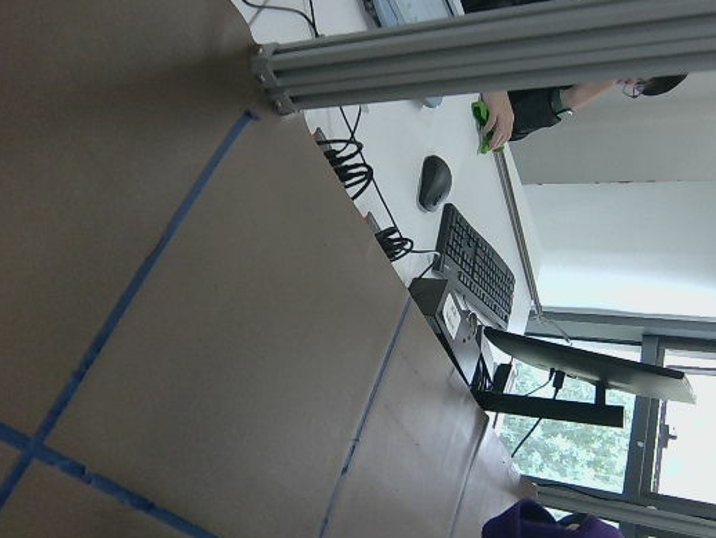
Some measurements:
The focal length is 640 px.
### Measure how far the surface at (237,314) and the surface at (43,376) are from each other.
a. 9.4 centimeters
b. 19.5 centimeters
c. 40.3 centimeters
b

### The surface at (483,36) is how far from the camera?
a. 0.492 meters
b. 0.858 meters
a

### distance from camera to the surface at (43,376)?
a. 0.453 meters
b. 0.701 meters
a

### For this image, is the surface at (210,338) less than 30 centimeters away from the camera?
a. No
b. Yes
a

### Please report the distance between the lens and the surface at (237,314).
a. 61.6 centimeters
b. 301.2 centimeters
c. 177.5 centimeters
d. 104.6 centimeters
a

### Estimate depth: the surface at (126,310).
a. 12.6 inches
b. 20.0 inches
b

